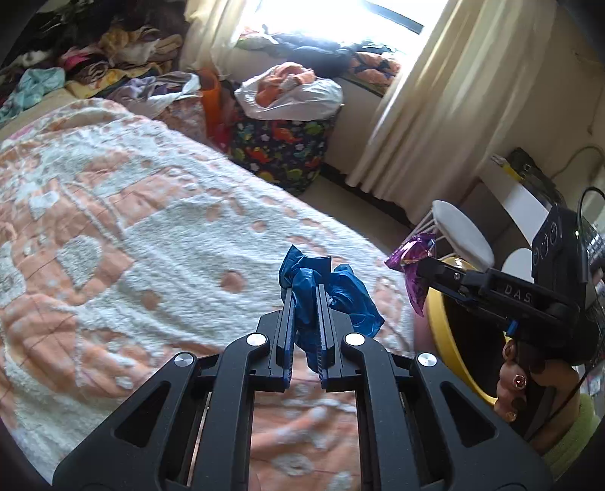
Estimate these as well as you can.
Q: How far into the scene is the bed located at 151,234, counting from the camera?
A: Maybe 18.7 cm.
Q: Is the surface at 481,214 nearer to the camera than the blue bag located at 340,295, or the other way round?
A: Looks like the blue bag located at 340,295.
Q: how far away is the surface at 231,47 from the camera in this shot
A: Approximately 107.4 cm.
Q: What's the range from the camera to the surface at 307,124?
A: Maybe 91.4 cm.
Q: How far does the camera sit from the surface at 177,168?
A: That's 25.7 cm.
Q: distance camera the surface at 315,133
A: About 96.7 cm.
